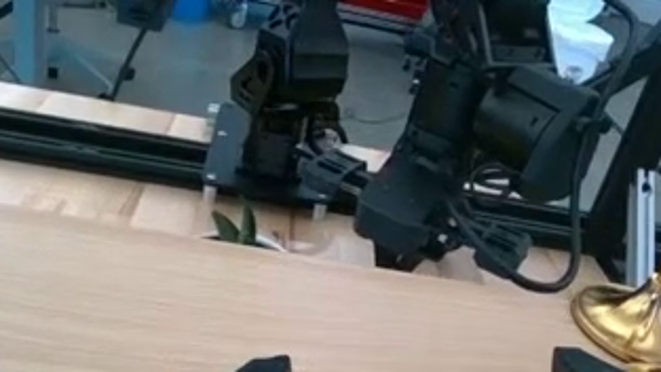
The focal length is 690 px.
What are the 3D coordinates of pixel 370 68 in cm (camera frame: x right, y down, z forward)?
(24.2, -67.5, 409.6)

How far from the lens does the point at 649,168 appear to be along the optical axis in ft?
2.235

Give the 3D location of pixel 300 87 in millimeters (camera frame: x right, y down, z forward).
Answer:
(-26, -88, 640)

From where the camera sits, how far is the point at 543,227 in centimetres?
72.9

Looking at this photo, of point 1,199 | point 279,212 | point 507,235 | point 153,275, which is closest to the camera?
point 153,275

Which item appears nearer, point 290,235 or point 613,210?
point 290,235

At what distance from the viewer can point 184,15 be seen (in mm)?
4019

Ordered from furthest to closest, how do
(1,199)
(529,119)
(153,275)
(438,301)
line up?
(1,199), (529,119), (438,301), (153,275)

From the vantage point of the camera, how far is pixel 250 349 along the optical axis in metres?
0.258

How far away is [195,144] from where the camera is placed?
72.7 cm

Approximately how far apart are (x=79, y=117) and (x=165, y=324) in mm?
546

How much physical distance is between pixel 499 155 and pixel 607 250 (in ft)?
1.097

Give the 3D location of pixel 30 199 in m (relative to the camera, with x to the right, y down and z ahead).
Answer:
(-0.255, 0.013, 0.598)

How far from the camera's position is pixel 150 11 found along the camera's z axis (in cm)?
206.4

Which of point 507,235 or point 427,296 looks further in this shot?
point 507,235

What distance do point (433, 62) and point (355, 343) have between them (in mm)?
263

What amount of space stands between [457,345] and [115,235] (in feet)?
0.516

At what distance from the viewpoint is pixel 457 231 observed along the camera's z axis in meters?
0.513

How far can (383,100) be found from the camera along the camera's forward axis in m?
3.695

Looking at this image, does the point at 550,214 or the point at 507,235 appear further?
the point at 550,214

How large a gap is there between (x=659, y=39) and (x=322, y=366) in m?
0.530

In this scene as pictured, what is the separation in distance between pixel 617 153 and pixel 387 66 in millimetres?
3591

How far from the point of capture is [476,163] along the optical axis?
50.6 centimetres
